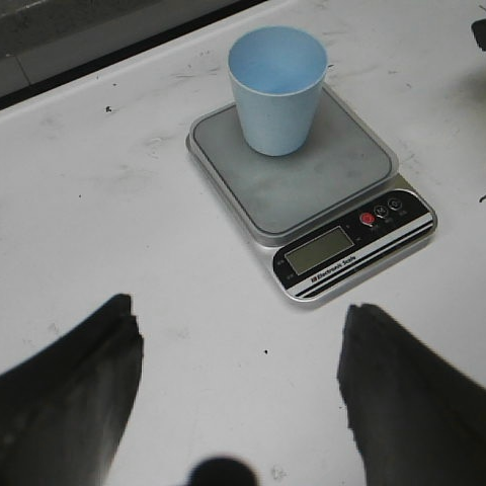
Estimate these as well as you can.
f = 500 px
**Not the length, the width: how wide is the cup near <276, 63>? Measure in mm. No need to be exact. Just the number.**
64

**Before I go further, how long is the cup near <276, 63>? Measure in mm. No need to be exact. Just the number.**
100

**What's the z-distance of the scale from the camera? Measure in mm. No need to be exact. Just the number.**
399

